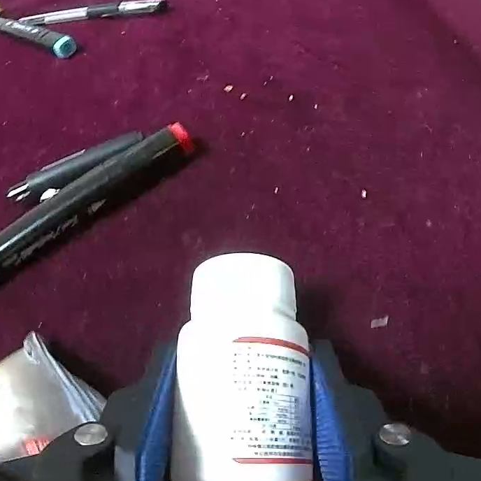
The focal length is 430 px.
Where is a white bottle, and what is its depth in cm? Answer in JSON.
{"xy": [243, 392], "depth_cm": 9.1}
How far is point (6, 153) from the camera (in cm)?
20.8
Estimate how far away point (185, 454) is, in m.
0.089
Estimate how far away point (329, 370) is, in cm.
10.0
